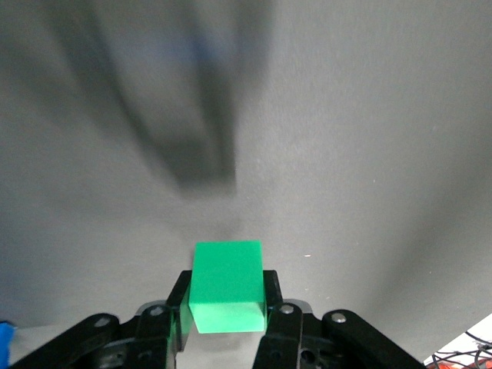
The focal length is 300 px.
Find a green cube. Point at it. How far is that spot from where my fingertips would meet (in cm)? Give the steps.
Where the fingertips would meet: pixel (229, 300), depth ≈ 16.4 cm
Green cube: pixel (227, 290), depth ≈ 13.5 cm
Ahead = object depth - fingertip depth = 13.5 - 16.4 = -2.9 cm
Right of the fingertips ≈ 0.1 cm
Down from the fingertips ≈ -1.6 cm
Total distance = √(ahead² + right² + down²) = √((-2.9)² + 0.1² + (-1.6)²) = 3.3 cm
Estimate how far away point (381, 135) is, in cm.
17.8
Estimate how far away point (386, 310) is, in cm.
37.4
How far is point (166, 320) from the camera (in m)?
0.113
